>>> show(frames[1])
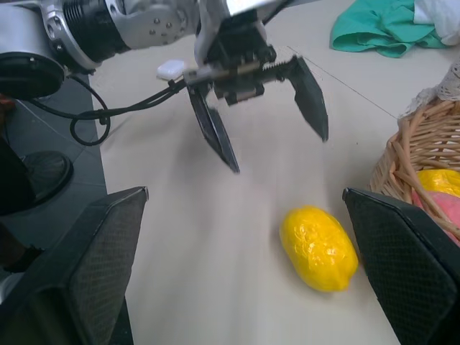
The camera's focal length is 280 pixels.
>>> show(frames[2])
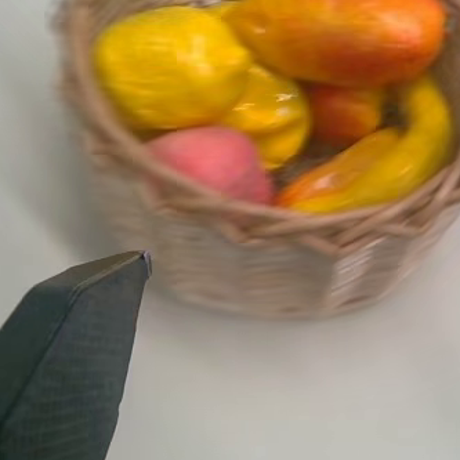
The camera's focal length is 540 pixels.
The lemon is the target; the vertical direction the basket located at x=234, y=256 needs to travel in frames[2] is up.
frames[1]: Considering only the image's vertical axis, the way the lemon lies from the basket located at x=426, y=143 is down.
